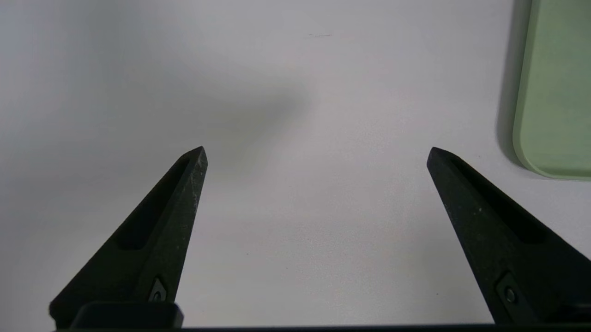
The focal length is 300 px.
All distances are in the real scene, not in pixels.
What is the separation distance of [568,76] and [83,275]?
12.46 inches

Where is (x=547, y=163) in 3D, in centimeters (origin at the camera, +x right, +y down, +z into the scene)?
(19.9, -0.4, 23.2)

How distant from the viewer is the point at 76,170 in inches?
8.78

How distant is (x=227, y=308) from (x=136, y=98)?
17.7 cm

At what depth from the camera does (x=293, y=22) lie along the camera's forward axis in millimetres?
217

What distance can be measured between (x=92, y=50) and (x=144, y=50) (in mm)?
38

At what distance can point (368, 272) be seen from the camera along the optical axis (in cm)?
23.8

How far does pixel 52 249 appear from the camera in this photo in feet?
0.749

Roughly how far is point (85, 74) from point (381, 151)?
0.747ft

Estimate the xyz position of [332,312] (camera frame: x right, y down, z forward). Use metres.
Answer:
(0.030, 0.118, 0.241)

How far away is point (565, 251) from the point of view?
2.85 inches

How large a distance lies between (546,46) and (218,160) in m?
0.263

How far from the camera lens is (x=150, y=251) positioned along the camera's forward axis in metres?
0.073

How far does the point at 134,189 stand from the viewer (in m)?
0.226

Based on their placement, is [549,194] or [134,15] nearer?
[134,15]

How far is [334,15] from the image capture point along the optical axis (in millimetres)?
217

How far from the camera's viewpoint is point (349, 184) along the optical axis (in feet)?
0.756

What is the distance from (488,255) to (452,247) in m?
0.173

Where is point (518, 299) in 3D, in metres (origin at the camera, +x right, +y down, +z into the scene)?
(0.056, 0.033, 0.074)
